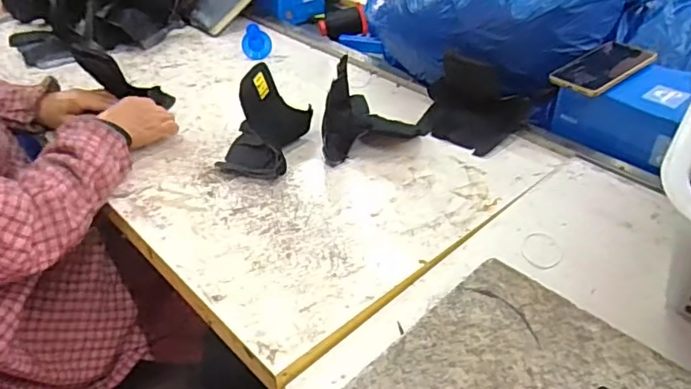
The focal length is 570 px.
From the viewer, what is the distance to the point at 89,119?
0.747 metres

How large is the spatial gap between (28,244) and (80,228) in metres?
0.071

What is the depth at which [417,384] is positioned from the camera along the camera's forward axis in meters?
0.513

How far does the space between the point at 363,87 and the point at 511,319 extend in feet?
1.901

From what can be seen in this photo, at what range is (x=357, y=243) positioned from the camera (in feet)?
2.215

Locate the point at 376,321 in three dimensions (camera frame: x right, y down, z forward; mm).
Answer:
(33, 135, 605)

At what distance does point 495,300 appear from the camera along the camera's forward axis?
58.0cm

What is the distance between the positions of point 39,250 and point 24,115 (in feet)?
0.961

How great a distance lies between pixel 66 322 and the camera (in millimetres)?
802

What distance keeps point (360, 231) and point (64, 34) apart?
779 mm

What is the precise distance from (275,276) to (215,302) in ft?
0.237

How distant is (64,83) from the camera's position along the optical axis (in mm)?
1013

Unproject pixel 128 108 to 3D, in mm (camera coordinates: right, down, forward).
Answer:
(-309, -123, 811)

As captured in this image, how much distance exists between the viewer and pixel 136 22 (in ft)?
3.718

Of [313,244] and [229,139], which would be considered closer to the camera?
[313,244]

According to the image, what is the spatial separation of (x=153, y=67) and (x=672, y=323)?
36.48 inches

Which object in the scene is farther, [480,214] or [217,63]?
[217,63]

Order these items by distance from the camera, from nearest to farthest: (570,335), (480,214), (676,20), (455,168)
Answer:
(570,335) < (480,214) < (455,168) < (676,20)

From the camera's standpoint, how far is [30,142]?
0.869 m

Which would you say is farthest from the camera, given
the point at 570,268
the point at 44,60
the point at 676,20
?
the point at 44,60

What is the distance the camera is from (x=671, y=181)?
0.421 metres

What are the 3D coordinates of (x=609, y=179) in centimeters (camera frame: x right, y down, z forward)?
(35.9, -2.0, 77.1)

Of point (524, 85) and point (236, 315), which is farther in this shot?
point (524, 85)
